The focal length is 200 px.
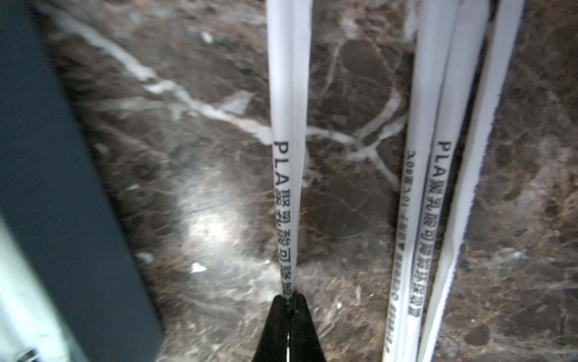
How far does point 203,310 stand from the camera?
12.0 centimetres

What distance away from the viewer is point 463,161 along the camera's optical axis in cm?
9.0

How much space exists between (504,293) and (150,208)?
198 millimetres

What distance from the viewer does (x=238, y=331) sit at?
12.5cm

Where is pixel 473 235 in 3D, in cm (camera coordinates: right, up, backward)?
(9.7, -2.4, -10.5)

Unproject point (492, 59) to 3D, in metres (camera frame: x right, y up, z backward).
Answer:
(0.078, 0.044, -0.076)

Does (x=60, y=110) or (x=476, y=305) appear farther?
(x=476, y=305)

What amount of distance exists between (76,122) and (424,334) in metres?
0.207

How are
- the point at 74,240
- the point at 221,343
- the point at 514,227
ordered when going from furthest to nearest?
the point at 221,343 → the point at 514,227 → the point at 74,240

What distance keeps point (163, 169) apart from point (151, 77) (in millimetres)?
36

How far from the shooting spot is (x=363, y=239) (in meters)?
0.105

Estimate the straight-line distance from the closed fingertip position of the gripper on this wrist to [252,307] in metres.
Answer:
0.035

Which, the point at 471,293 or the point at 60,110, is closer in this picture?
the point at 60,110

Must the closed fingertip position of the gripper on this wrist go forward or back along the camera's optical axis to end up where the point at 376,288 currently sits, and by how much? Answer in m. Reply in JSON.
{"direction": "forward", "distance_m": 0.020}

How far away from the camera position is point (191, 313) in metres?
0.121

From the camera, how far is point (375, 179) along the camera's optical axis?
0.096 meters

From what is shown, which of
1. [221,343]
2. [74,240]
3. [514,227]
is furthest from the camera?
[221,343]

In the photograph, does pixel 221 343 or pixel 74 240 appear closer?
pixel 74 240

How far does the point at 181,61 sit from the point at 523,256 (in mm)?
190

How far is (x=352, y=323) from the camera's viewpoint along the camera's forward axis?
123 mm

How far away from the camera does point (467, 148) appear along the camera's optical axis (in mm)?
88

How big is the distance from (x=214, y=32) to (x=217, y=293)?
11.9cm

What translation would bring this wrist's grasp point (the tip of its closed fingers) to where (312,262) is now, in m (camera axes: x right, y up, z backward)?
(0.013, 0.012, -0.015)

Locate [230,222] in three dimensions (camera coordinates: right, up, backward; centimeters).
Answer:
(-2.8, -1.7, -10.3)

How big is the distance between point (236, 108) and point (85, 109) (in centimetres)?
6.5

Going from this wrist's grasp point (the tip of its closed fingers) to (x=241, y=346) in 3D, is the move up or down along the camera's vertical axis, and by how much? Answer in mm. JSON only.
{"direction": "down", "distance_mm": 44}

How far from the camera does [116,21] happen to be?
0.254ft
